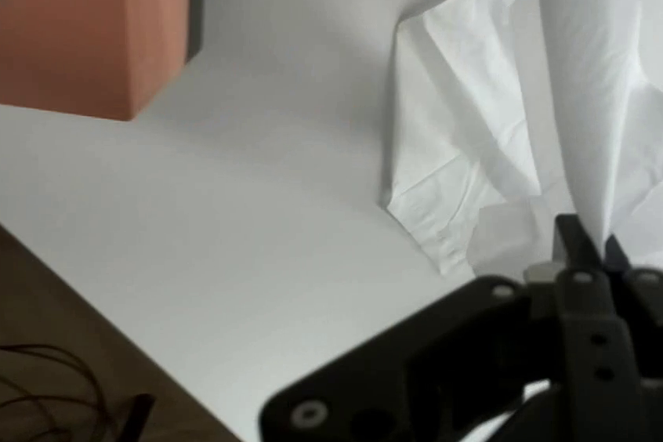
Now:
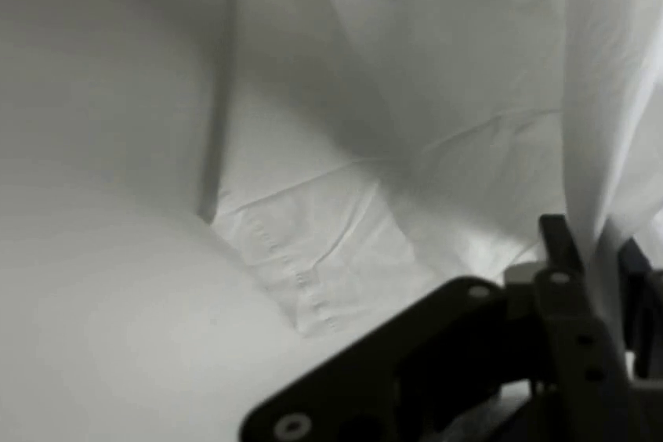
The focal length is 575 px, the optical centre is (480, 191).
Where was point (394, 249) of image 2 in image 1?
[494, 204]
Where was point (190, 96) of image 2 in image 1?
[371, 130]
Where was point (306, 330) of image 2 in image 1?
[446, 272]
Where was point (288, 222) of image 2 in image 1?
[430, 197]
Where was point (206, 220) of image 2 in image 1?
[383, 206]
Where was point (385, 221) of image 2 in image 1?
[486, 185]
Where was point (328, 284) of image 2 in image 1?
[457, 235]
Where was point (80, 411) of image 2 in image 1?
[306, 362]
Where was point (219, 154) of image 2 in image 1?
[389, 161]
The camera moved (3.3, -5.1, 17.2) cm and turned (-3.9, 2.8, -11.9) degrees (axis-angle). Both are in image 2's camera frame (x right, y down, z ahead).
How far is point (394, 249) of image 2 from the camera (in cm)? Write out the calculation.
In image 1: (494, 204)
Lens distortion: small
With the camera's turn undone = (494, 204) rotated by (3.9, -2.8, 11.9) degrees = (467, 165)
Shift in y = 165 - 249 = -84 px
Pixels from centre = 165 - 191 = -26 px
Depth = (focal length * move down - pixels from centre * move ahead) / shift = (575 * (-5.1) - (-26) * 17.2) / (-84) = (-2932.5 - (-447.2)) / (-84) = -2485.3 / (-84) = 29.6 cm
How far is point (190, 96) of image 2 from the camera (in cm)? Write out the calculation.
In image 1: (371, 130)
Lens distortion: small
With the camera's turn undone = (371, 130) rotated by (3.9, -2.8, 11.9) degrees = (360, 65)
Shift in x = 360 - 190 = 170 px
Pixels from centre = 360 - 480 = -120 px
Depth = (focal length * move right - pixels from centre * move ahead) / shift = (575 * 3.3 - (-120) * 17.2) / 170 = (1897.5 - (-2064)) / 170 = 3961.5 / 170 = 23.3 cm
